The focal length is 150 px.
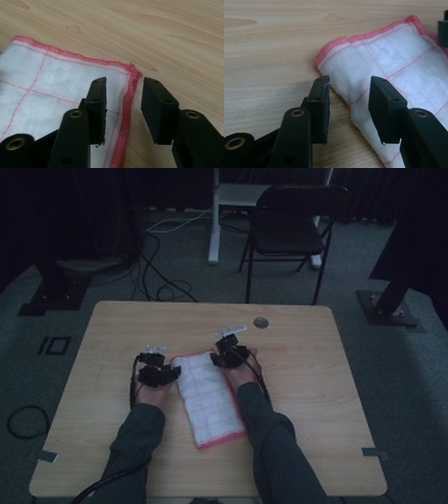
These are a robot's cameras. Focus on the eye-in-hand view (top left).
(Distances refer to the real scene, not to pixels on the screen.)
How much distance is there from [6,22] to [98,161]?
19.1 centimetres

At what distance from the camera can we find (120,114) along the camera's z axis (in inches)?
4.98

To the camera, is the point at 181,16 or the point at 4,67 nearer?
the point at 4,67

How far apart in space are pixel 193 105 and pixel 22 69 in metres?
0.160

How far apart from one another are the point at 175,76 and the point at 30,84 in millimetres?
135

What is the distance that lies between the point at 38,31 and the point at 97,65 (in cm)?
8.6

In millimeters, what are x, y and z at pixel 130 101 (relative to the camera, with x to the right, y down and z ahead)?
(16, 15, 132)

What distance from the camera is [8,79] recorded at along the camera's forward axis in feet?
0.466

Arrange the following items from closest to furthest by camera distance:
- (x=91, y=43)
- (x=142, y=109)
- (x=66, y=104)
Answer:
(x=142, y=109), (x=66, y=104), (x=91, y=43)

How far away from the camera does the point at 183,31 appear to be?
0.164 m

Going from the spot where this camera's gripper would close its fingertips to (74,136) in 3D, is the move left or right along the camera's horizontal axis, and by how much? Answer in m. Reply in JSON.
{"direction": "left", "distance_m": 0.021}

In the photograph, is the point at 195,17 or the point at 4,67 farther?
the point at 195,17

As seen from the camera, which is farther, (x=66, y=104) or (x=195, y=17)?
(x=195, y=17)

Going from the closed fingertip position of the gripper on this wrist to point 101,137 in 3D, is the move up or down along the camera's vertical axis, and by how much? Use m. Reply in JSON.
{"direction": "down", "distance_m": 0.021}

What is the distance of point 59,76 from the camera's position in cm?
14.6

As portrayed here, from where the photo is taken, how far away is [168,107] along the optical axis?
7.2 cm

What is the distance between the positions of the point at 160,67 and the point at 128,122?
6.2 cm

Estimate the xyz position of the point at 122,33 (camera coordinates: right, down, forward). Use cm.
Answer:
(1.2, -5.5, 16.6)

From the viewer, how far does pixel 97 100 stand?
75 millimetres

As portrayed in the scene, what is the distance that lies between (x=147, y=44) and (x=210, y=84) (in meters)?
0.069

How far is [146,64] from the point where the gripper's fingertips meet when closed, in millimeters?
50

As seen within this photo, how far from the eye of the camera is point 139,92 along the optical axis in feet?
0.443

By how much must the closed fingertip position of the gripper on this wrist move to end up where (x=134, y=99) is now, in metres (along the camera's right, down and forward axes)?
(0.012, 0.007, 0.020)

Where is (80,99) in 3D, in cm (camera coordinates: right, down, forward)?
(-2.7, 1.3, 12.9)

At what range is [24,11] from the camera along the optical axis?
190mm

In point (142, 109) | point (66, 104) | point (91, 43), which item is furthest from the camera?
point (91, 43)

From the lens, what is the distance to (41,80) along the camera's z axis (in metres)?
0.143
